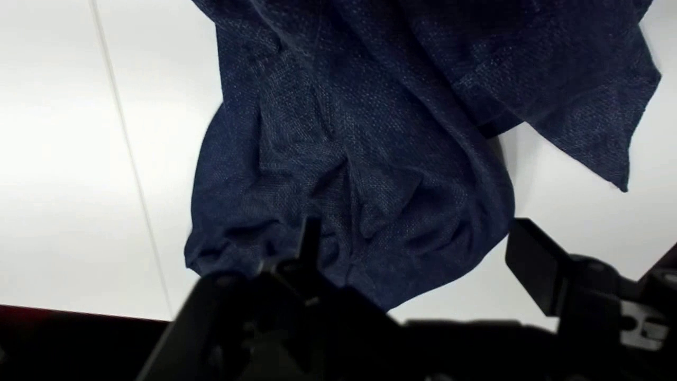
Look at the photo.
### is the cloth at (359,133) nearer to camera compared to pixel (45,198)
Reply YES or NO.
YES

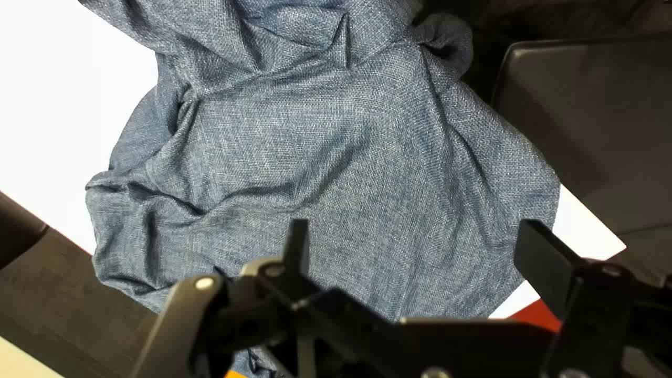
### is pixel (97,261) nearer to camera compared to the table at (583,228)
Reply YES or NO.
NO

